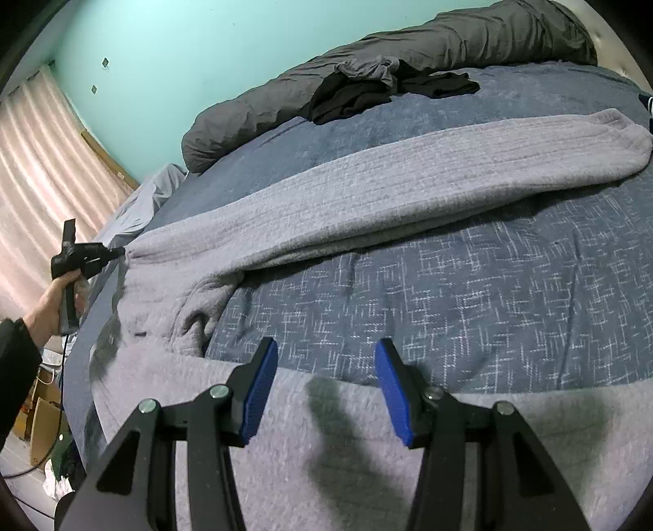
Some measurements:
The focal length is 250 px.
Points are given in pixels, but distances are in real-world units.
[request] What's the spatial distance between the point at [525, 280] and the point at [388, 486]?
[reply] The distance is about 145 mm.
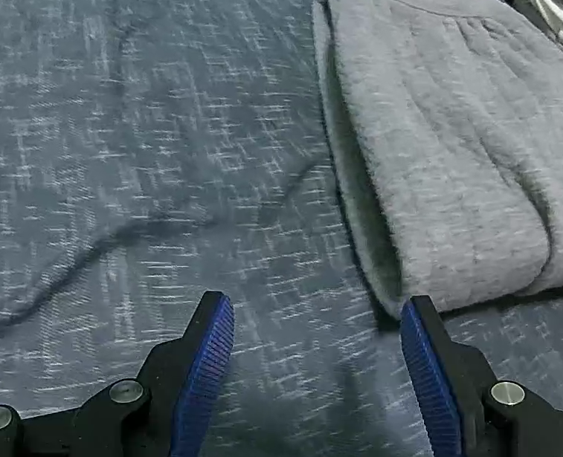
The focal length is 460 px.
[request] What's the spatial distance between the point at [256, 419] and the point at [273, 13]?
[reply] The distance is about 261 mm.
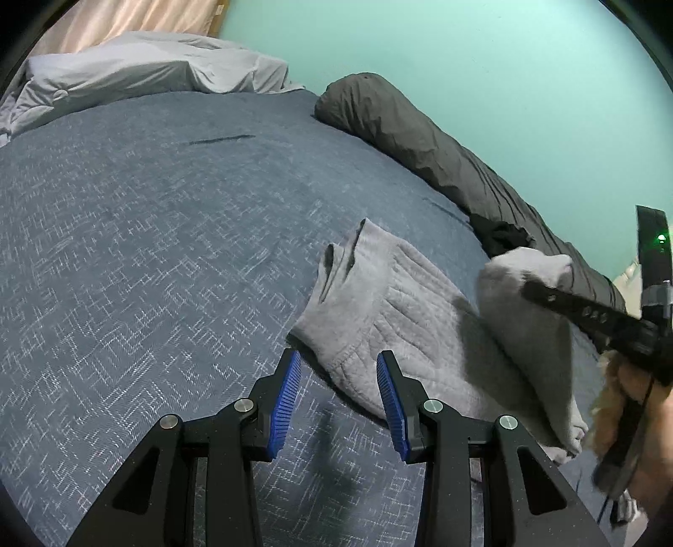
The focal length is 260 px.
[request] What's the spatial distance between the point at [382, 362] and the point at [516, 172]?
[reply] The distance is about 1184 mm.
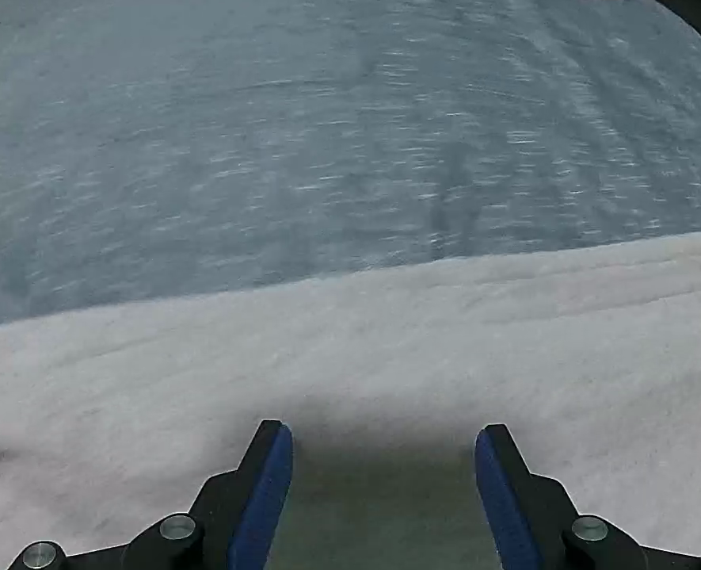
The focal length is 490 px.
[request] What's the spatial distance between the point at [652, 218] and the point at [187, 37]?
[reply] The distance is about 312 mm.
